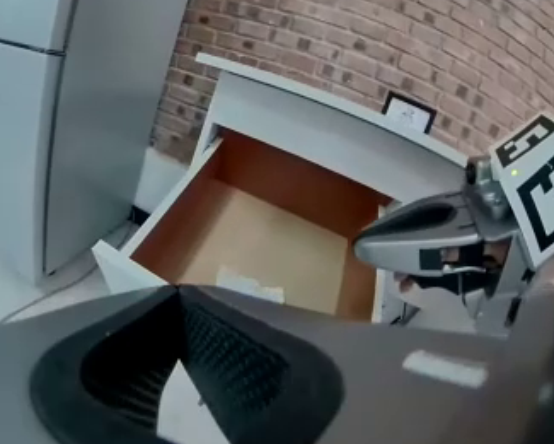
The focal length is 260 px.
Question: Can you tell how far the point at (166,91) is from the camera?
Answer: 83.9 centimeters

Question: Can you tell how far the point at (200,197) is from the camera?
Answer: 43.1 centimeters

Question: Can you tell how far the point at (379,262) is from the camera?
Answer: 23.5 centimeters

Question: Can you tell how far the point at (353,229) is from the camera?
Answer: 50.3 centimeters

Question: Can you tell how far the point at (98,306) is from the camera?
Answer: 7.8 centimeters

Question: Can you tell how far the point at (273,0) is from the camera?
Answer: 69.0 centimeters

